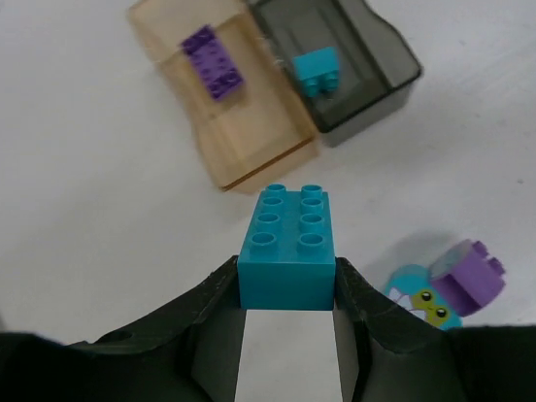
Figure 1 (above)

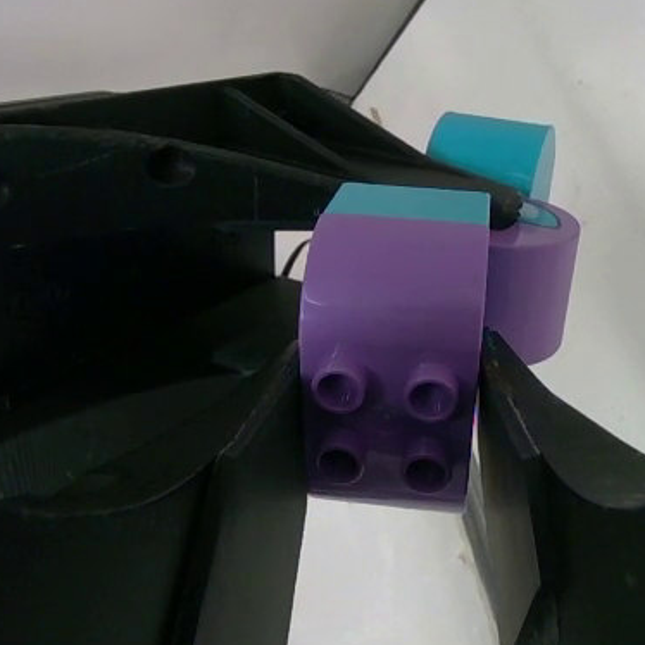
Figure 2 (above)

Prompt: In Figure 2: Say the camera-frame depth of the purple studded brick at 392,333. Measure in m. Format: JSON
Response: {"result_m": 0.118}

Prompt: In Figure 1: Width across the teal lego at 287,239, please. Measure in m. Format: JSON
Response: {"result_m": 0.031}

